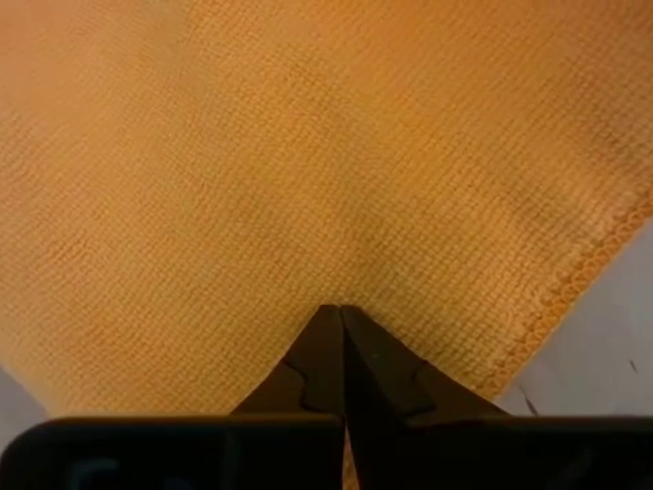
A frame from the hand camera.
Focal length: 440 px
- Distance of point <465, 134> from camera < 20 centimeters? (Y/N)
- Y
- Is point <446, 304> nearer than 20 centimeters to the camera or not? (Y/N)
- Y
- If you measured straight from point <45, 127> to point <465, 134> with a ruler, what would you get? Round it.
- 12 centimeters
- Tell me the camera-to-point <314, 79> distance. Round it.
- 12 centimeters
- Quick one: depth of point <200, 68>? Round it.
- 12 centimeters
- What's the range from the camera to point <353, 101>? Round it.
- 11 centimeters
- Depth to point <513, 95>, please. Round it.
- 11 centimeters
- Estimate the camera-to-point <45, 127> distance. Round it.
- 12 centimeters
